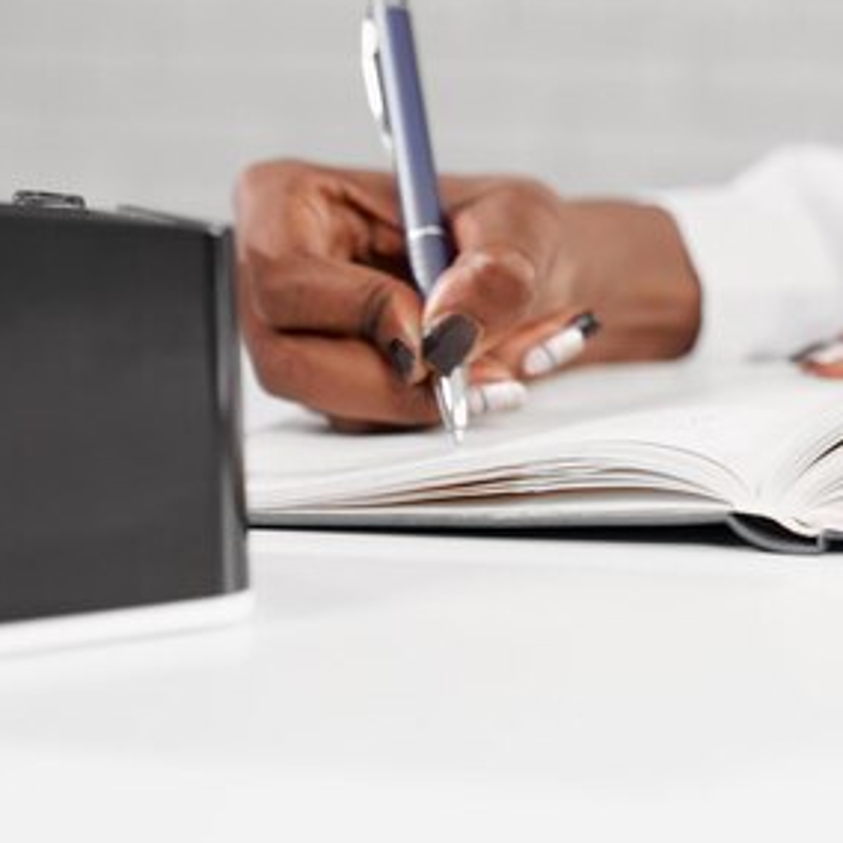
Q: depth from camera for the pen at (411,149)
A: 87.0 cm.
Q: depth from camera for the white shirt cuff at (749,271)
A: 107.8 cm.
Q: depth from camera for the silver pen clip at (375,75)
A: 87.9 cm.
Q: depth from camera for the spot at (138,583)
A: 70.3 cm.
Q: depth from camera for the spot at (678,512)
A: 77.6 cm.
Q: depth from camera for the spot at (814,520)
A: 77.1 cm.
